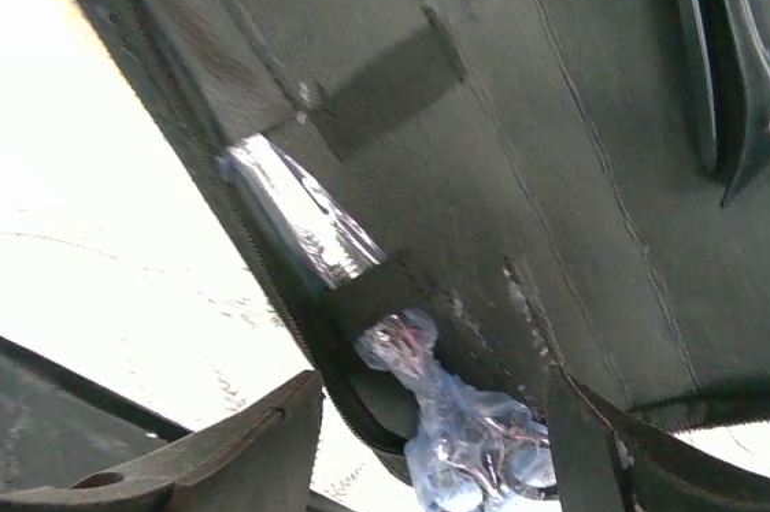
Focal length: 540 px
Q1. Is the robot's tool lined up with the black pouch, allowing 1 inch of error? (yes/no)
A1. No.

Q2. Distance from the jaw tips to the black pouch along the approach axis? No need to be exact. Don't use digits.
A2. Two inches.

